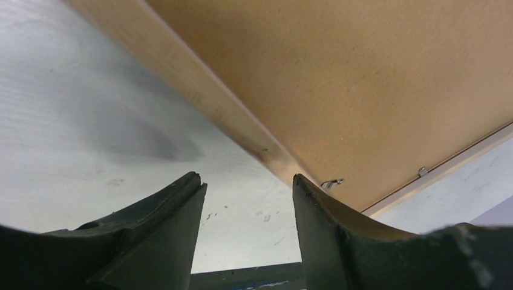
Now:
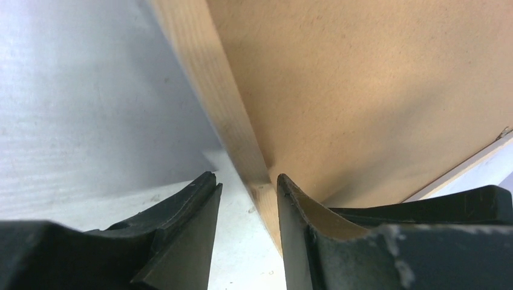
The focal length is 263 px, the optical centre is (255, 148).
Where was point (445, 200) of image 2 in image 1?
moved
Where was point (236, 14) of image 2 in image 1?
out of view
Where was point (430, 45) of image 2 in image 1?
out of view
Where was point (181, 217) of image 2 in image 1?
on the gripper
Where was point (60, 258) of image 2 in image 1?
on the gripper
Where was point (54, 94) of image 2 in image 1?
out of view
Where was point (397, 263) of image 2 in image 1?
on the gripper
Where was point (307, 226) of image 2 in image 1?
on the gripper
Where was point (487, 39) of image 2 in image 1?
out of view
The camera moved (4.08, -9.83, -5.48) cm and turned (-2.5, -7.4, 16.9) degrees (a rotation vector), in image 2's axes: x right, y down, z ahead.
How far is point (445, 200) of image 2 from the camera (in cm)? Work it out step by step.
Match in image 1: it moved, so can't triangulate
Depth ~ 16.8 cm
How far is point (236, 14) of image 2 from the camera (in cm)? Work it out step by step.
Match in image 1: out of view, so can't triangulate
Depth ~ 10.1 cm
